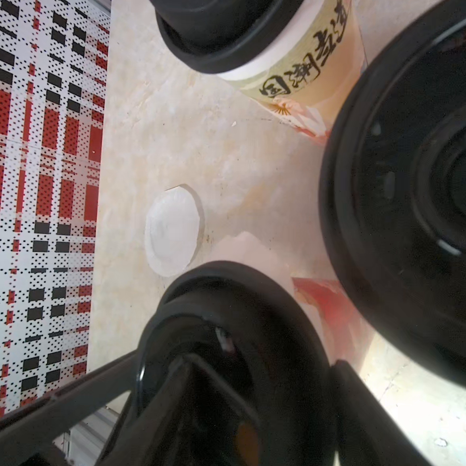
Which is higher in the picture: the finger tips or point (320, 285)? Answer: point (320, 285)
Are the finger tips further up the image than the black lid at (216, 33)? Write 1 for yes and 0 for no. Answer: 0
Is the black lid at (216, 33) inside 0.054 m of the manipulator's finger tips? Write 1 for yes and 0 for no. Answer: 0
